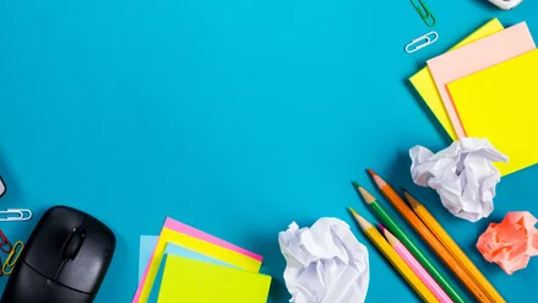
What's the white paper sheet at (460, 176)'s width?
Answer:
~64 mm
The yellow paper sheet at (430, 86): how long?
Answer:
~79 mm
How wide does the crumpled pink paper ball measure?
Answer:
~45 mm
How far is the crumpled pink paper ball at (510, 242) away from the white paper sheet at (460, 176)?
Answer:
~62 mm
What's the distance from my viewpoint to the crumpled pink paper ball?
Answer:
~758 mm
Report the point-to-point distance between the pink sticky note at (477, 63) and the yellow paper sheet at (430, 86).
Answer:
~38 mm
